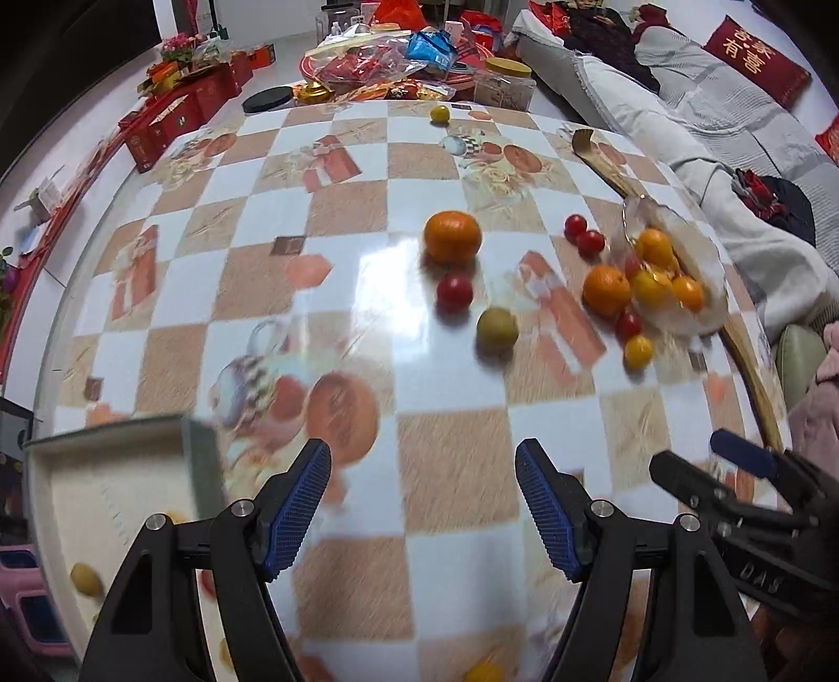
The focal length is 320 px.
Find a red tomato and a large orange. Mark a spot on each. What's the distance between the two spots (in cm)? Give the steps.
Red tomato: pixel (455, 294), depth ≈ 18.7 cm
Large orange: pixel (452, 233), depth ≈ 19.0 cm
Gap in the image plane ≈ 4.0 cm
Depth gap = 19.0 - 18.7 = 0.3 cm
Total distance = sqrt(gap in the image plane^2 + depth gap^2) = sqrt(4.0^2 + 0.3^2) = 4.0 cm
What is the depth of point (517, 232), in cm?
23.2
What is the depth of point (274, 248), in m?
0.213
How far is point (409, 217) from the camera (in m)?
0.230
